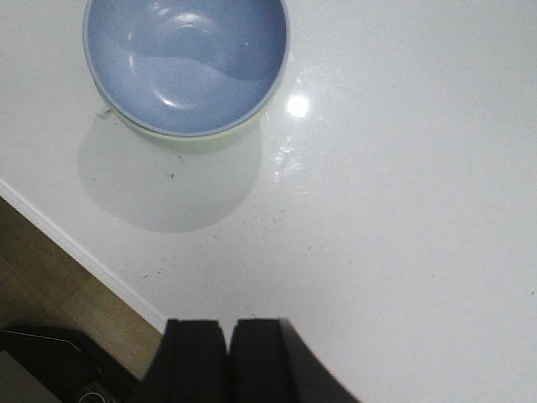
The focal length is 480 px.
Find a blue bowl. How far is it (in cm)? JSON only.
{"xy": [188, 68], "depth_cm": 39.7}
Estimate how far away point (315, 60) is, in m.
0.405
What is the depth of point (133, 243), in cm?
35.3
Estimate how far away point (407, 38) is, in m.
0.412
